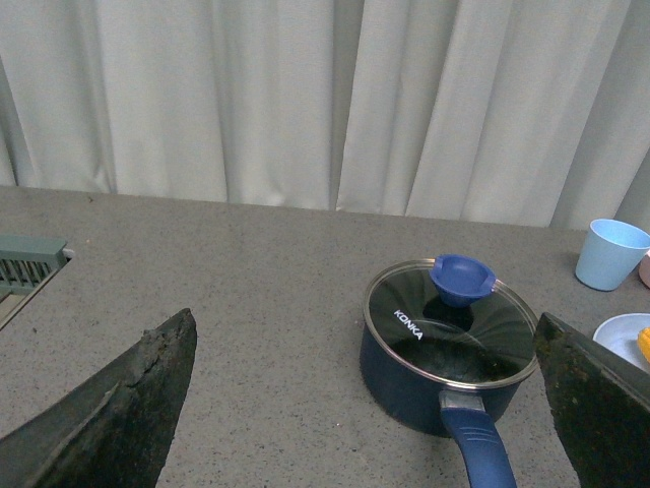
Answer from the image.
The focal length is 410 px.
Question: Where's the pot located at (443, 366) relative to you, gripper frame, all three ways, in meters?
Answer: right 0.088; down 0.183; forward 0.163

